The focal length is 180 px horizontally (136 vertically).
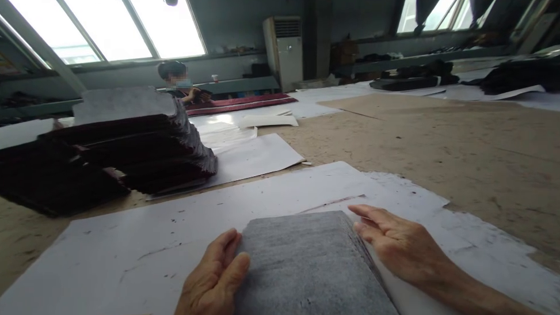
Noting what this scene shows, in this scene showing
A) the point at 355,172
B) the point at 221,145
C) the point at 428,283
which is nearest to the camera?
the point at 428,283

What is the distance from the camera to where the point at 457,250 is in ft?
0.681

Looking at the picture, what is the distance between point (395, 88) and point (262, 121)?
909 millimetres

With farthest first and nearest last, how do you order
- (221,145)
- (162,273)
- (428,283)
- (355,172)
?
1. (221,145)
2. (355,172)
3. (162,273)
4. (428,283)

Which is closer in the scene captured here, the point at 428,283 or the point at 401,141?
the point at 428,283

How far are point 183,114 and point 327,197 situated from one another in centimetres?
34.4

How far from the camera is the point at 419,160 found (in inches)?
16.43

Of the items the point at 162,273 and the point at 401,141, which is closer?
the point at 162,273

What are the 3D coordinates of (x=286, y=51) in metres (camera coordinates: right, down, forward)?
(0.129, -2.601, 3.788)

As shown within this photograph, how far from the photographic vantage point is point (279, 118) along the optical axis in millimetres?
828

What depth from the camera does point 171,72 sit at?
1370 millimetres

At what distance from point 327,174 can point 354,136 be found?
0.267 m

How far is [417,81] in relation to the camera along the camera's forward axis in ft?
3.890

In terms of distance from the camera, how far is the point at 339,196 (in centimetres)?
32.9

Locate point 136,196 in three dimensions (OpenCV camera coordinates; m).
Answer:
(-0.329, 0.120, 0.411)

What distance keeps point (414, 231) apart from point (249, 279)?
188 millimetres

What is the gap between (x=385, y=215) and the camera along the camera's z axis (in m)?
0.201

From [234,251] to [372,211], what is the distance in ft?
0.612

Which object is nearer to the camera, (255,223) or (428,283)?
(428,283)

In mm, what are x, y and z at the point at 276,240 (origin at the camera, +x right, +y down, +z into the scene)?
(-5, 155, 243)

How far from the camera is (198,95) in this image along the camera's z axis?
4.855 feet

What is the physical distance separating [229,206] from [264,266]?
16.5cm

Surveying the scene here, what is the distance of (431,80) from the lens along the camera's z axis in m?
1.164
